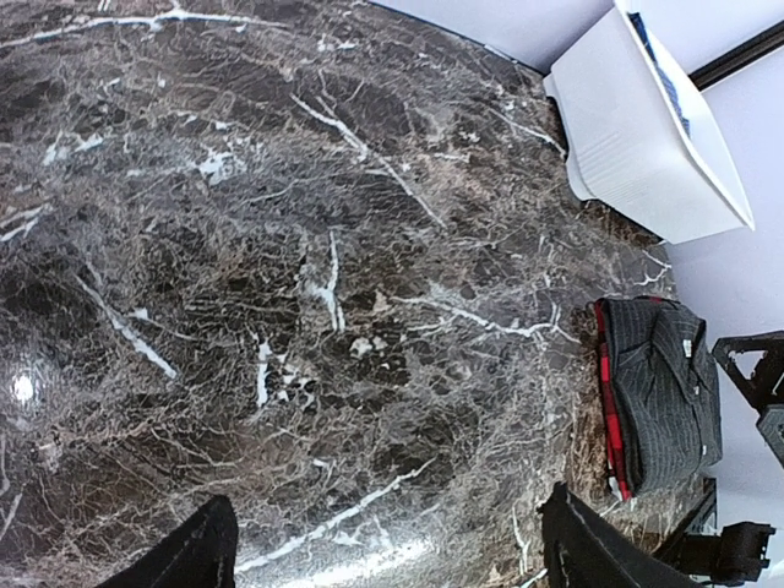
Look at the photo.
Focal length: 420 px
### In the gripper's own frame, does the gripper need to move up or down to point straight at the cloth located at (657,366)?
down

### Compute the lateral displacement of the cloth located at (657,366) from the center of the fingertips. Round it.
0.30 meters to the right

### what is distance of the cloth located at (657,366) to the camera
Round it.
0.40 meters

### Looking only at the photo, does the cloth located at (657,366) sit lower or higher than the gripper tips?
higher

